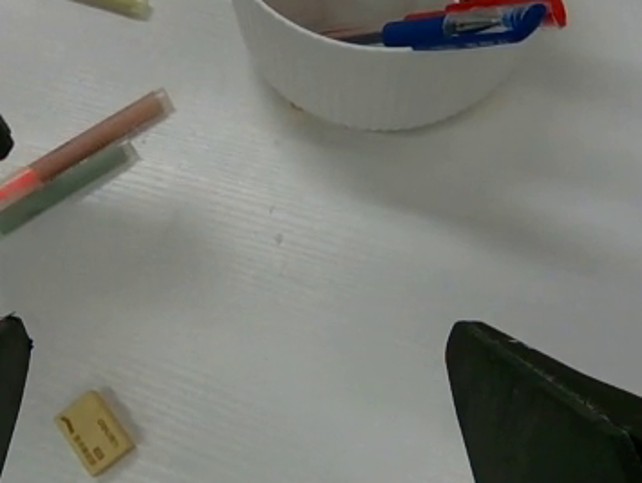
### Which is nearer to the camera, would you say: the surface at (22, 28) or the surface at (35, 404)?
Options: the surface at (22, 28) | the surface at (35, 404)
the surface at (35, 404)

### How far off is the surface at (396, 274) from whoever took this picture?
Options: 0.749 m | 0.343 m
0.343 m

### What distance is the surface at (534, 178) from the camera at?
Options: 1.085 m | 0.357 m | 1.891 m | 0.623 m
0.357 m

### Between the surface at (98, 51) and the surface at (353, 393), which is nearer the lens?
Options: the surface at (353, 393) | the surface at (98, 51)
the surface at (353, 393)

